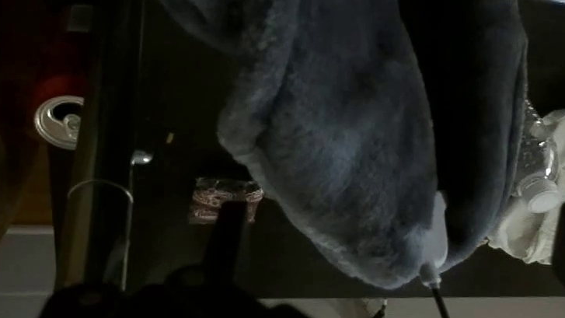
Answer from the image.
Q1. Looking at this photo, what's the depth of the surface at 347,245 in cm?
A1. 19.0 cm

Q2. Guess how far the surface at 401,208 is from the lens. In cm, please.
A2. 18.3 cm

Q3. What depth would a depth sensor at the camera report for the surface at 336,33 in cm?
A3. 16.6 cm

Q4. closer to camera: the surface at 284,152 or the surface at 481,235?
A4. The surface at 284,152

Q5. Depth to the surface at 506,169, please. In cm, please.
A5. 35.2 cm

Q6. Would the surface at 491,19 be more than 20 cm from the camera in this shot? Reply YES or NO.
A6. YES

